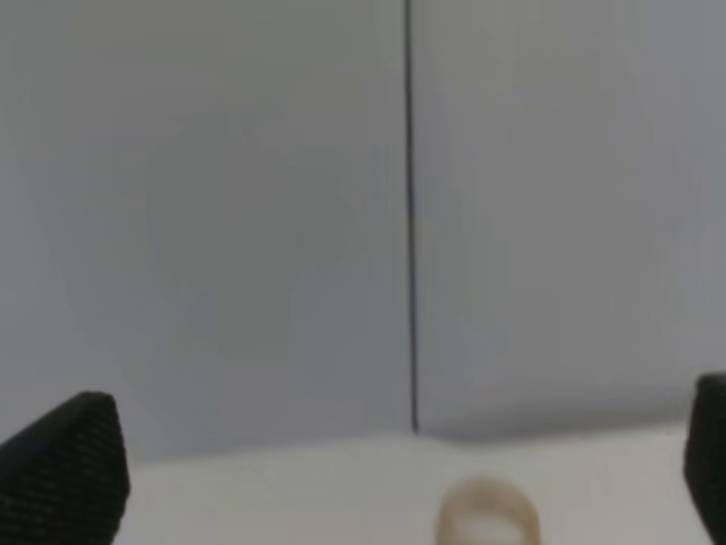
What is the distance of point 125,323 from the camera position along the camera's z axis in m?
0.482

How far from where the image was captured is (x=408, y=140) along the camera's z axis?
452 millimetres

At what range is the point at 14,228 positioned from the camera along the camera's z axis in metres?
0.448

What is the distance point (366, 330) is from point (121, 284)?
17.3 centimetres

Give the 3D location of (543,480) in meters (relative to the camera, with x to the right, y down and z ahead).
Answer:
(0.119, 0.139, 0.471)

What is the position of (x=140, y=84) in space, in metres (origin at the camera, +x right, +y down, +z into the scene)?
(-0.139, -0.116, 0.420)

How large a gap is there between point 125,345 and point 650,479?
375 millimetres

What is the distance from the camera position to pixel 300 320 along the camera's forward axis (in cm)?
49.4

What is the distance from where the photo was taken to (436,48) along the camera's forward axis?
0.428m

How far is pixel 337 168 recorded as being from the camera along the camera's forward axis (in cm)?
45.3

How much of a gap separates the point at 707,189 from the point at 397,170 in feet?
0.719

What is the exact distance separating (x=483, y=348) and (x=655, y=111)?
20.1 centimetres

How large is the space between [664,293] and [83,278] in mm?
415

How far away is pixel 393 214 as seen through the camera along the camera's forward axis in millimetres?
469

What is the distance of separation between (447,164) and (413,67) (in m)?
0.066

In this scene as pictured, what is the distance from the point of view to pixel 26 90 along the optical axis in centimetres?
41.4

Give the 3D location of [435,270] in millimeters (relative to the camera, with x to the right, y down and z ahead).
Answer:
(47, -4, 489)

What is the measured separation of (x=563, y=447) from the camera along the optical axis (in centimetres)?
50.7
